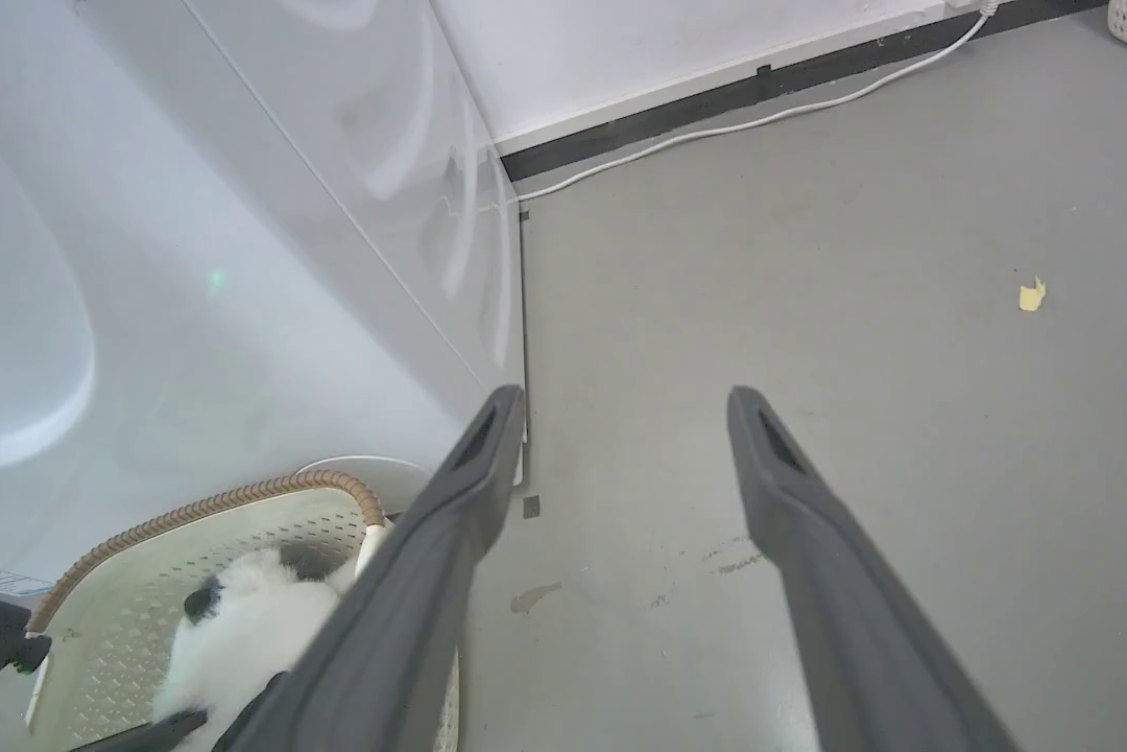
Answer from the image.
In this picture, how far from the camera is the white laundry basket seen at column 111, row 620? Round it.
0.38 m.

